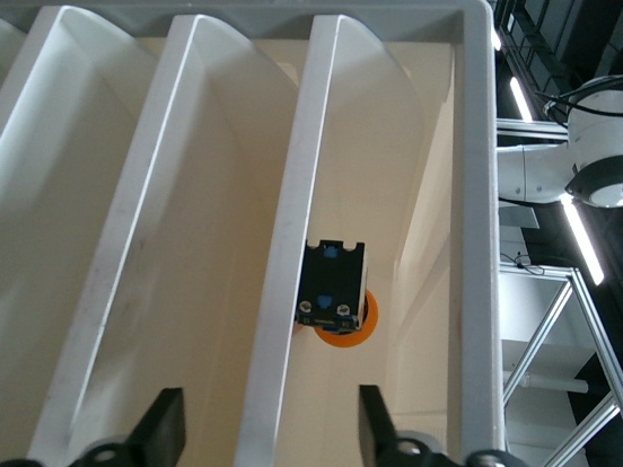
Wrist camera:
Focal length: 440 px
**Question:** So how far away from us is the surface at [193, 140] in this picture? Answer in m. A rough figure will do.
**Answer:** ~0.21 meters

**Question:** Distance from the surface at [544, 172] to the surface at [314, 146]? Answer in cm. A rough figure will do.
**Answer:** ~64 centimeters

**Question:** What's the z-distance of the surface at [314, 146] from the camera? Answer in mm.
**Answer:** ~171 millimeters

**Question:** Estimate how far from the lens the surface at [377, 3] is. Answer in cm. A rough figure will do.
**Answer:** ~19 centimeters

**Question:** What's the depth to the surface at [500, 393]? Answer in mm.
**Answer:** ~130 millimeters

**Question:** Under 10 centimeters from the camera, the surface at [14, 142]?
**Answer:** No

